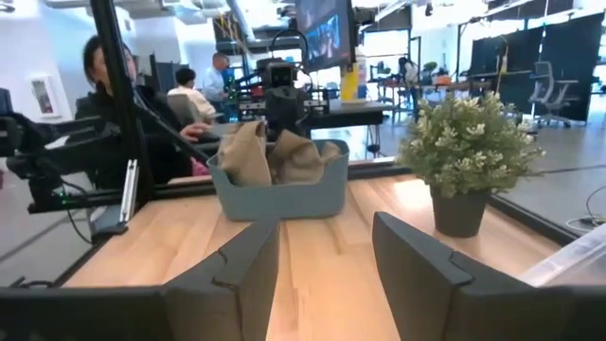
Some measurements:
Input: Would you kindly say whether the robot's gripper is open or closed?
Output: It is open
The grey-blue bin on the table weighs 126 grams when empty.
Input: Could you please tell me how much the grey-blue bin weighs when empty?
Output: 126 grams
Input: Camera-to-dark hanging display at <322, 27> range? No need to be exact. Tell me briefly.
Output: 1.17m or so.
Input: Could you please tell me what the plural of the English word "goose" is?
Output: Geese
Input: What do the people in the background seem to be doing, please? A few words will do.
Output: Working in an office or lab
Input: distance from camera to the spot at <137, 44>? No need to be exact. Tell me briefly.
Output: Depth: 4.70m.
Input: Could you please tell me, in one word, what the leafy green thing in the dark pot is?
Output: Plant
